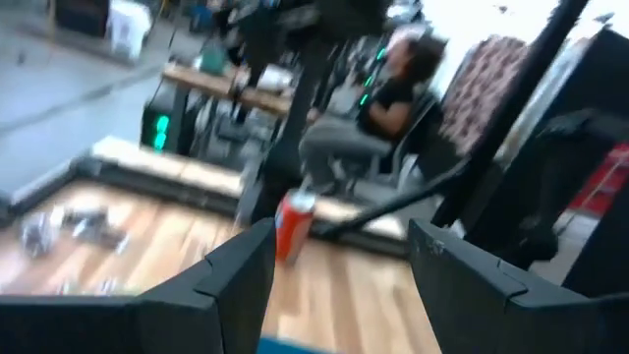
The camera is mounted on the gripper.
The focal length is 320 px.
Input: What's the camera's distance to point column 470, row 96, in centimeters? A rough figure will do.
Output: 318 centimeters
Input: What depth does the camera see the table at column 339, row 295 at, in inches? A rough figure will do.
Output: 22 inches
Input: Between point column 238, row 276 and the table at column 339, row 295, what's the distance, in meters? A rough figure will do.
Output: 0.53 meters
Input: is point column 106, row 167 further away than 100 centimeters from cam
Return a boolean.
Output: false
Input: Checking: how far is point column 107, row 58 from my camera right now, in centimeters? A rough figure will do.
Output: 405 centimeters
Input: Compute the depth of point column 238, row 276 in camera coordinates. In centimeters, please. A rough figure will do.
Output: 7 centimeters
